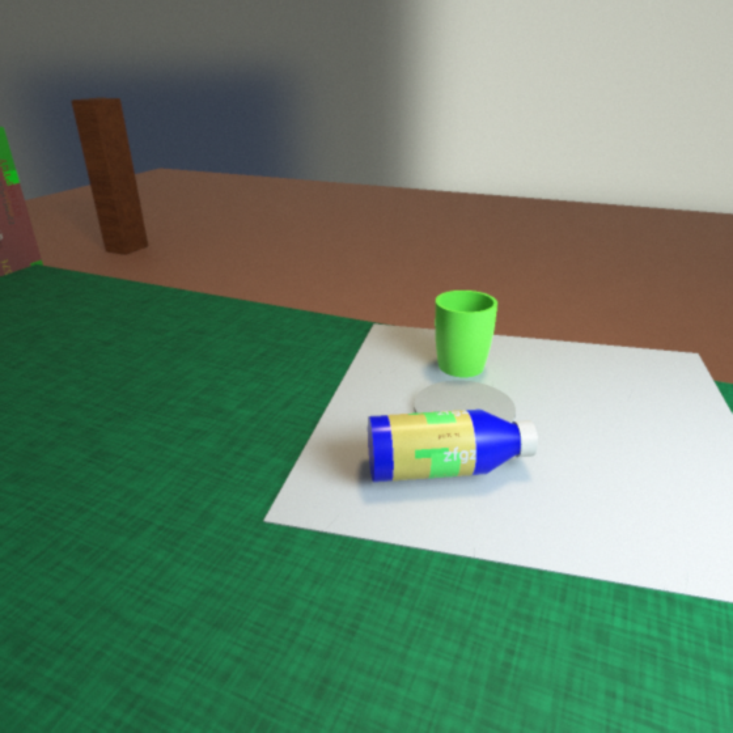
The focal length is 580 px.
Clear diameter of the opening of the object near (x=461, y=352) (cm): 5.7 centimetres
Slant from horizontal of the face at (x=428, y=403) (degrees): 0 degrees
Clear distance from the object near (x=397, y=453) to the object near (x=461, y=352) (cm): 12.3 centimetres
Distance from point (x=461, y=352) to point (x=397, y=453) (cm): 19.6 centimetres
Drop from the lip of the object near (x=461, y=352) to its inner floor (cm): 7.5 centimetres
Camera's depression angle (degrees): 28 degrees
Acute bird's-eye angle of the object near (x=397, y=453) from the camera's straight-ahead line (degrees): 85 degrees
